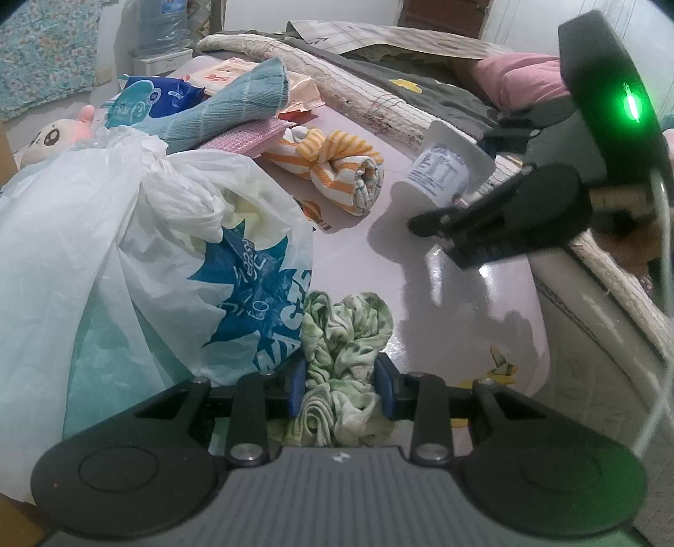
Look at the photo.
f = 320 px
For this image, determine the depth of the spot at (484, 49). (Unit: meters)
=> 0.596 meters
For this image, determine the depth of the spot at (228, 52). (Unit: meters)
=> 0.440 meters
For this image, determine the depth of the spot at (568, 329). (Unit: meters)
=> 0.218 meters
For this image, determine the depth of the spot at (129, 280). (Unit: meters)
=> 0.085 meters
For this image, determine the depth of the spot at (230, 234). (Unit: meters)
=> 0.126 meters
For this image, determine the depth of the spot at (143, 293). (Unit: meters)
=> 0.087 meters
